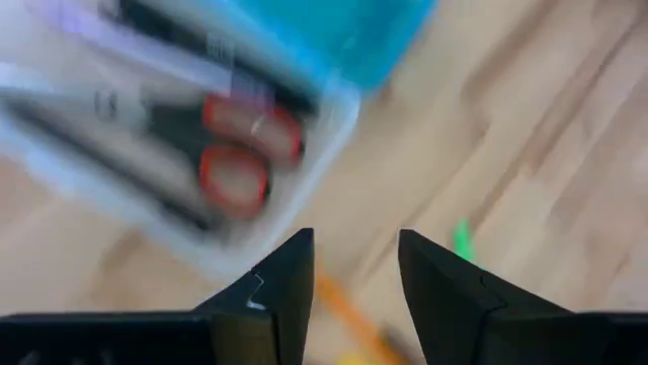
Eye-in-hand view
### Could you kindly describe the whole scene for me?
Two black gripper fingers reach in from the bottom of a blurry image, above a light wooden surface. At the upper left is a whitish container holding scissors and some long, thin dark and purple items, with something bright blue at its upper edge. Near the fingers there are an orange stick-like object, a small green item and a bit of yellow.

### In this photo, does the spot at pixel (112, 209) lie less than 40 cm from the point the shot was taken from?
yes

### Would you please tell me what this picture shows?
A blurry view past two black gripper fingers shows a pale container of stationery-like items on a wooden surface, with a few colourful objects nearby.

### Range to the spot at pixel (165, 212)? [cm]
20.0 cm

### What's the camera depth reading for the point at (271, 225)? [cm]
21.9 cm

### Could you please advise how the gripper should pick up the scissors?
Gently, by the handles.

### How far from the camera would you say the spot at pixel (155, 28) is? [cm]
21.3 cm

